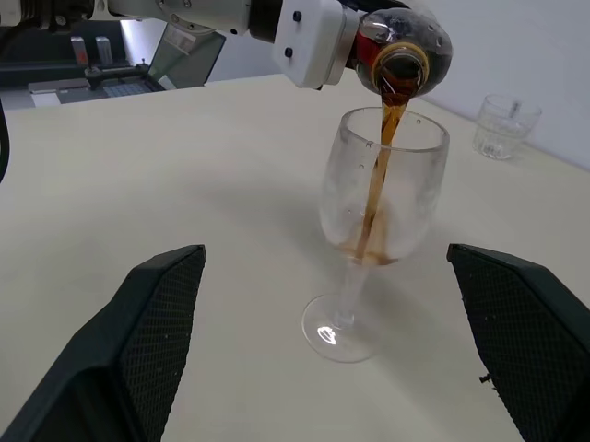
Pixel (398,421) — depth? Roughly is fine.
Its depth is about 24 centimetres.
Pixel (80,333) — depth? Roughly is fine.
Its depth is about 6 centimetres.
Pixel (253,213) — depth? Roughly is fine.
Its depth is about 41 centimetres.
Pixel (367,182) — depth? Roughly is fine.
Its depth is about 19 centimetres.
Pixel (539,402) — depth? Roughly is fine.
Its depth is about 7 centimetres.
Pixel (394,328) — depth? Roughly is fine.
Its depth is about 30 centimetres.
